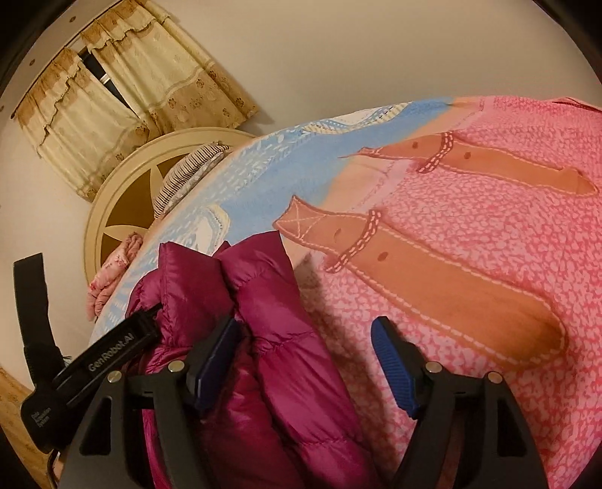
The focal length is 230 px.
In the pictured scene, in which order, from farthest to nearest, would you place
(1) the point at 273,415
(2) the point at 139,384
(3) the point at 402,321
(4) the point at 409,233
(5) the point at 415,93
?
(5) the point at 415,93 > (4) the point at 409,233 > (3) the point at 402,321 > (1) the point at 273,415 > (2) the point at 139,384

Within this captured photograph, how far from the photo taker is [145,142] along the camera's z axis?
1206 mm

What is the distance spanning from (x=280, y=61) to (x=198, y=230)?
1705 mm

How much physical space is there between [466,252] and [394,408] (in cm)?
9.2

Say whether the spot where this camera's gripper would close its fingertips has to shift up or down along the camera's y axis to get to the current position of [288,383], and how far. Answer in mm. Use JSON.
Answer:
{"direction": "down", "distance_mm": 20}

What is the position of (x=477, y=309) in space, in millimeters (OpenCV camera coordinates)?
(85, 24, 87)

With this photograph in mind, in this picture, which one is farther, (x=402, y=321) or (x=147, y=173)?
(x=147, y=173)

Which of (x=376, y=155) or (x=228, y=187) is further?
(x=228, y=187)

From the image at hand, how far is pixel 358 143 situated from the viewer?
0.964 ft

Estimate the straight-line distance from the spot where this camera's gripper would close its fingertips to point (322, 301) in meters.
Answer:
0.026

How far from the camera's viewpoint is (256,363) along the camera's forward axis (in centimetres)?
10.8

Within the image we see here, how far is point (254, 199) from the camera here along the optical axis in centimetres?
36.5

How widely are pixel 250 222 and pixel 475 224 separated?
270 millimetres

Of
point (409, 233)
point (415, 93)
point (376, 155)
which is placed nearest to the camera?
point (409, 233)

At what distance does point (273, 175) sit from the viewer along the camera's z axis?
395 mm

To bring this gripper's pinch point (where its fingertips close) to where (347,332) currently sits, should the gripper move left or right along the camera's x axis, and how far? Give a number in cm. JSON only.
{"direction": "right", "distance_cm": 2.4}

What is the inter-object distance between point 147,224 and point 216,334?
1756 mm

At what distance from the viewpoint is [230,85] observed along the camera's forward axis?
128.0 cm

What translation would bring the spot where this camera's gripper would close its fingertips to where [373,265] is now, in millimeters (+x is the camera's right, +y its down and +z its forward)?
(45, -32, 16)

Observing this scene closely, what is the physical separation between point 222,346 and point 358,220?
5.52 inches

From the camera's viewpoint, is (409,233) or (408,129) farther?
(408,129)

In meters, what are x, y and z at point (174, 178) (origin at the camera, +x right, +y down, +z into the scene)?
(-0.793, -0.492, 1.198)

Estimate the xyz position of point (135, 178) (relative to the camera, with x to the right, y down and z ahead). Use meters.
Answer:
(-1.190, -0.574, 1.248)

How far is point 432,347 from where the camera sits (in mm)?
91

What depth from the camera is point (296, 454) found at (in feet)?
0.247

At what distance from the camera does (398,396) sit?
0.070 m

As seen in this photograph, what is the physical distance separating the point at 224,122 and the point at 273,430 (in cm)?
179.0
